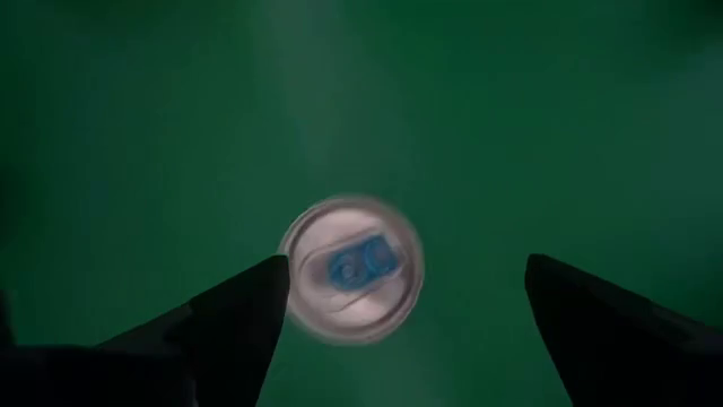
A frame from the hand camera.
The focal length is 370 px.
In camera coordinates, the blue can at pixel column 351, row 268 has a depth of 266 mm.
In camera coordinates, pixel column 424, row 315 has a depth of 264 mm.
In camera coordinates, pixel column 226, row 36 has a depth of 269 mm.
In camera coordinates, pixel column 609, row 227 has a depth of 258 mm.
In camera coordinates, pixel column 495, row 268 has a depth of 261 mm.
